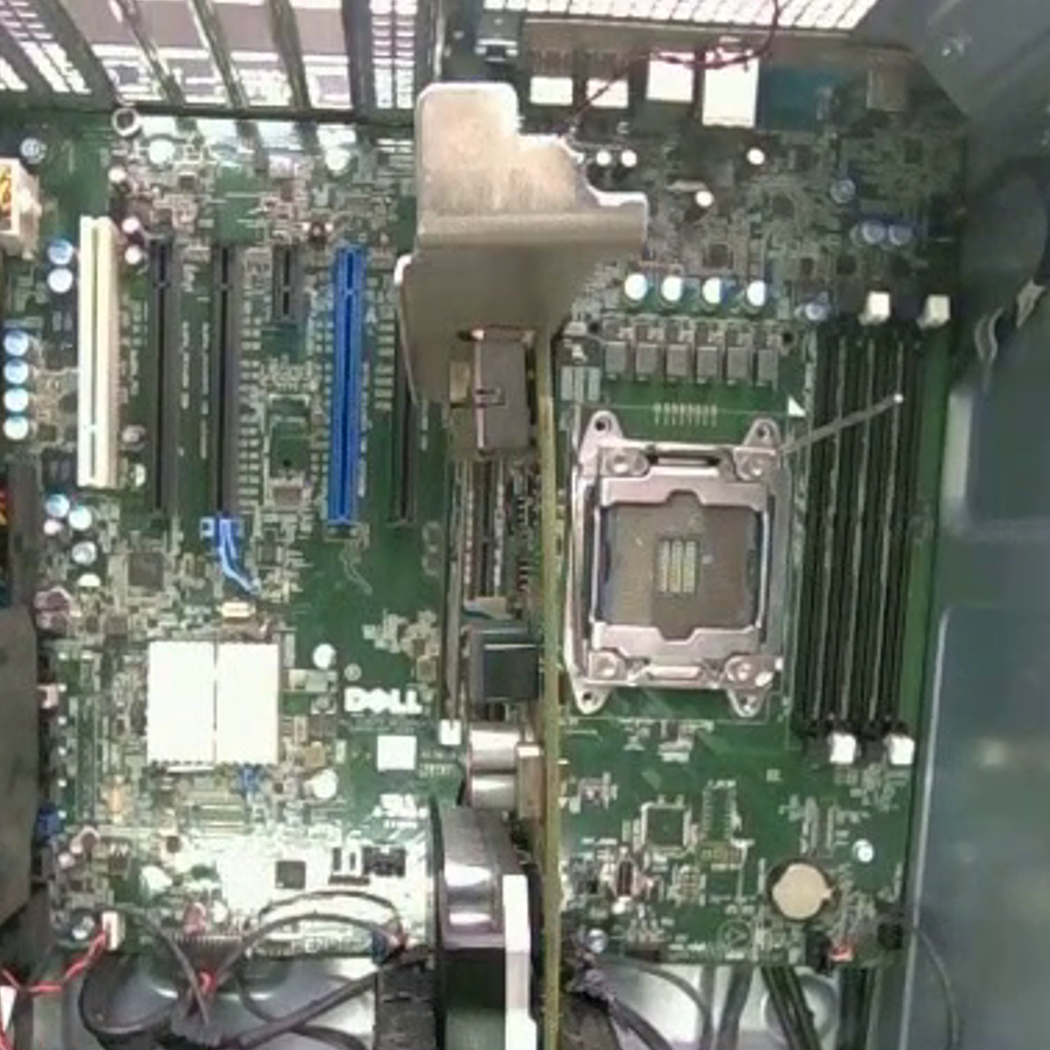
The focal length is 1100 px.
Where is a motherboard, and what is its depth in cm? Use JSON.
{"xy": [256, 512], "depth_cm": 37.2}
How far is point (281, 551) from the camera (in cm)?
37.4
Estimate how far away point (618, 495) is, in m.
0.370
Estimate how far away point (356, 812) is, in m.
0.385
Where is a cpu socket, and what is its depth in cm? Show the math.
Location: (676, 548)
Endpoints: (673, 688), (680, 446)
Size in the image = sqrt((680 - 673)**2 + (688 - 446)**2) = 242 px
Physical size ~ 8.3 cm
Depth = focal length * physical size / size in the image = 1100 * 8.3 / 242 = 37.7 cm
